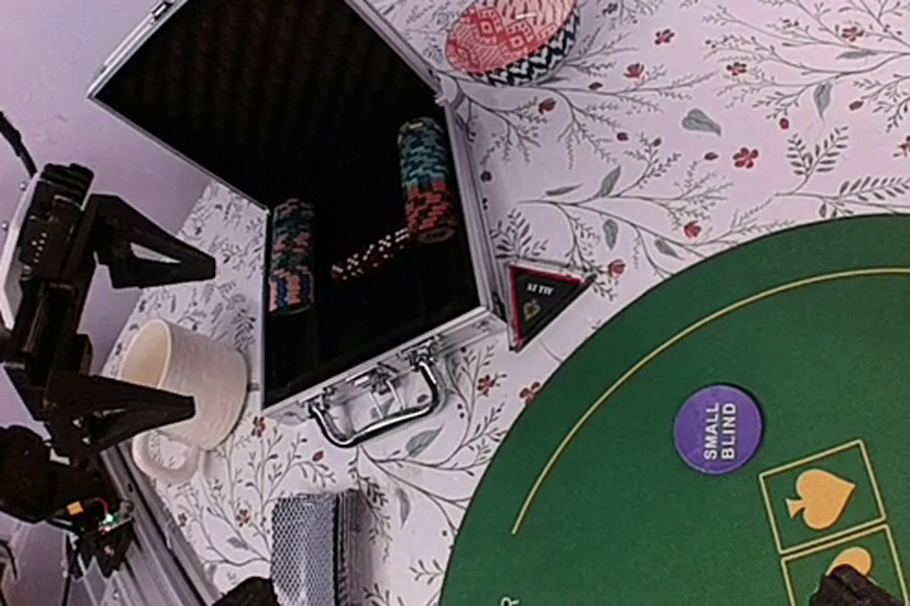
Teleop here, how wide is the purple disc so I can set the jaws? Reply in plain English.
The real width of the purple disc is roughly 0.046 m.
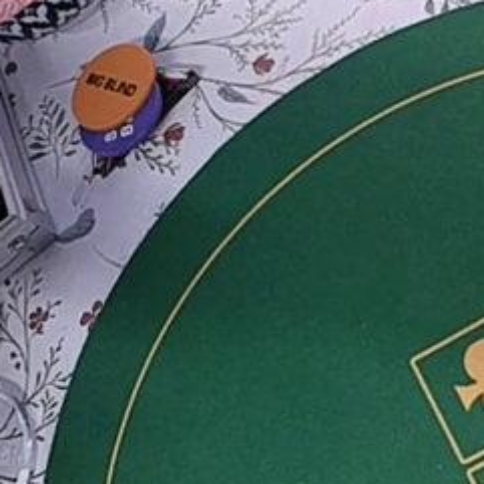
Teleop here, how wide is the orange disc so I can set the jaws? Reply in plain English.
The real width of the orange disc is roughly 0.048 m.
